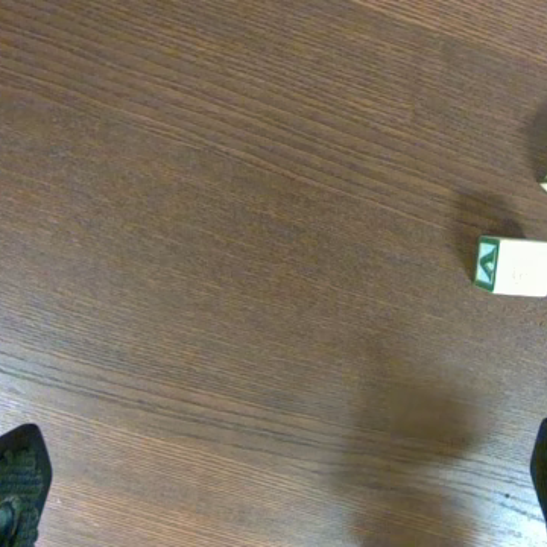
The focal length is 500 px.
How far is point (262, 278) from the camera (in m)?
0.296
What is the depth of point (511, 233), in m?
0.297
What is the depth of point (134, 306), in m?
0.296
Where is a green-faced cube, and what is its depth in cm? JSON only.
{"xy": [517, 266], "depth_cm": 26.8}
